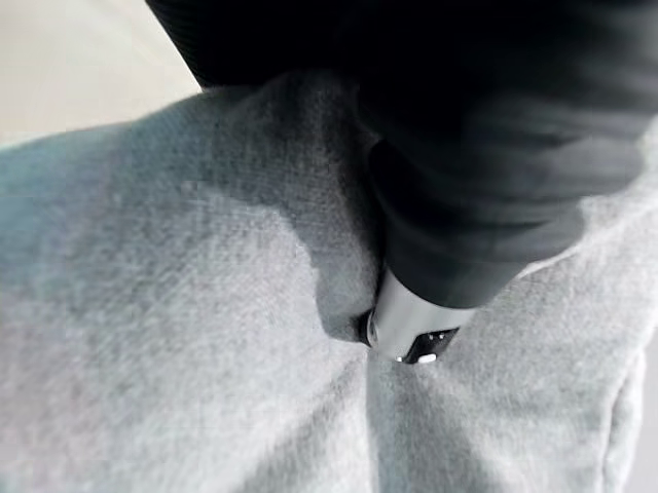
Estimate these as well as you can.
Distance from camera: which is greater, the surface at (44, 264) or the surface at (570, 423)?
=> The surface at (570, 423).
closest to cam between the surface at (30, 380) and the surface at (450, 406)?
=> The surface at (30, 380).
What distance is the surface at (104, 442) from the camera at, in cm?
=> 6.4 centimetres.
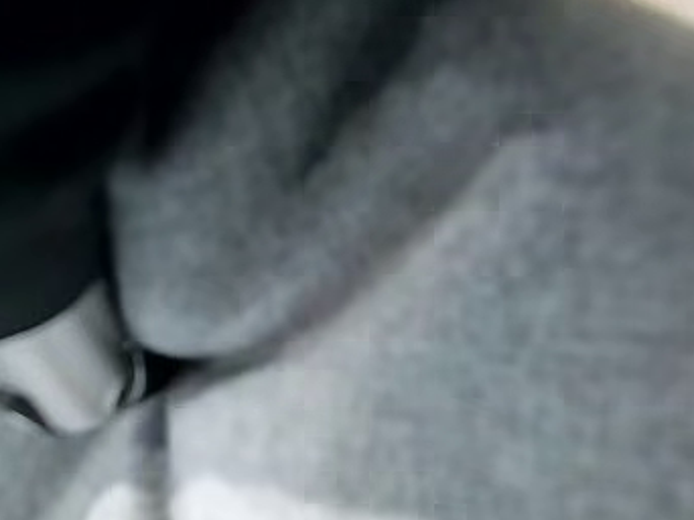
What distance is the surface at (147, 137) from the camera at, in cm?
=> 6.6 centimetres.
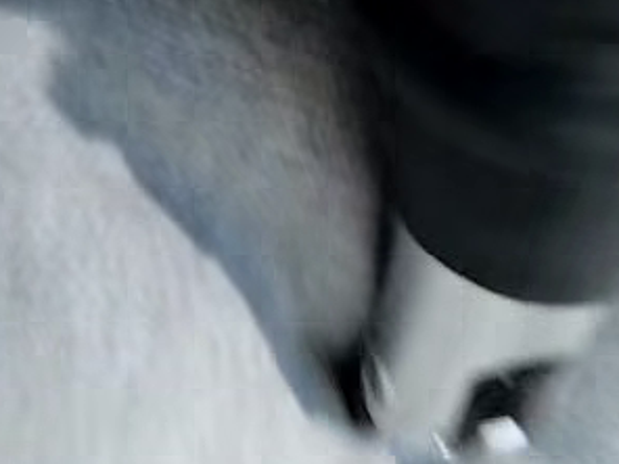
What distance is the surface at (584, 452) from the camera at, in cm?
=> 10.0 centimetres.
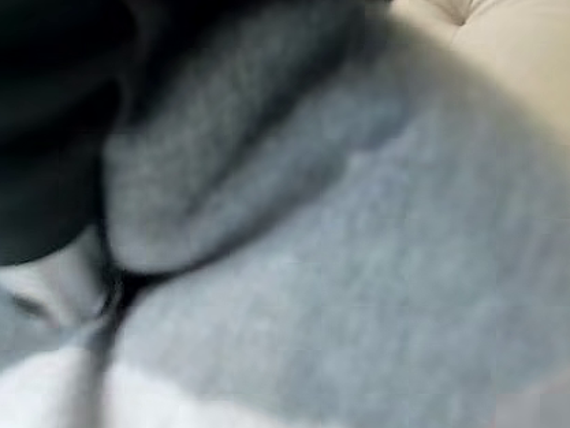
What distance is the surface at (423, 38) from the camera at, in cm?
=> 7.3 centimetres.
